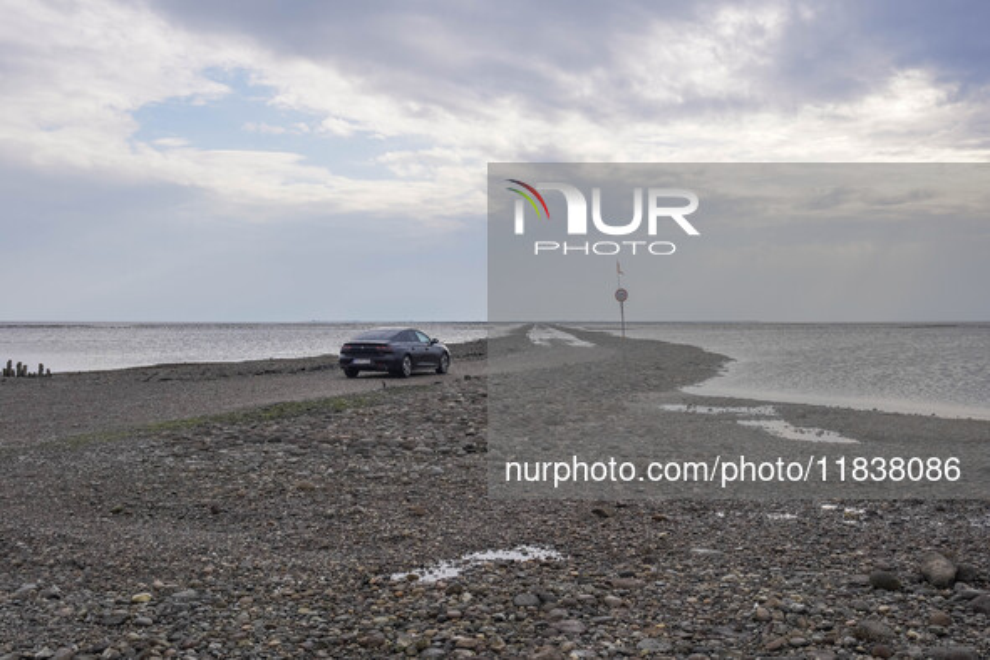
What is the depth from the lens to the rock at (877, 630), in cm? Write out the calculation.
Opposite edges: (853, 633), (894, 633)
Real size across the line of sight ≈ 25.8 cm
Size in the image = 894 − 853 = 41 px
Focal length ≈ 850 px
Distance = focal length × real size ÷ size in the image = 850 × 25.8 ÷ 41 = 534.9 cm
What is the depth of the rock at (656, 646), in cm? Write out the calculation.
Opposite edges: (636, 646), (671, 644)
Real size across the line of sight ≈ 22.2 cm
Size in the image = √((671 − 636)² + (646 − 644)²) = 35 px
Distance = focal length × real size ÷ size in the image = 850 × 22.2 ÷ 35 = 539.1 cm
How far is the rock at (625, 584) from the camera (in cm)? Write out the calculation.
Opposite edges: (611, 583), (644, 583)
Real size across the line of sight ≈ 25.7 cm
Size in the image = 644 − 611 = 33 px
Distance = focal length × real size ÷ size in the image = 850 × 25.7 ÷ 33 = 662.0 cm
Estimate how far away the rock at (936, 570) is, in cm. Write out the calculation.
Opposite edges: (919, 570), (957, 570)
Real size across the line of sight ≈ 28.8 cm
Size in the image = 957 − 919 = 38 px
Distance = focal length × real size ÷ size in the image = 850 × 28.8 ÷ 38 = 644.2 cm
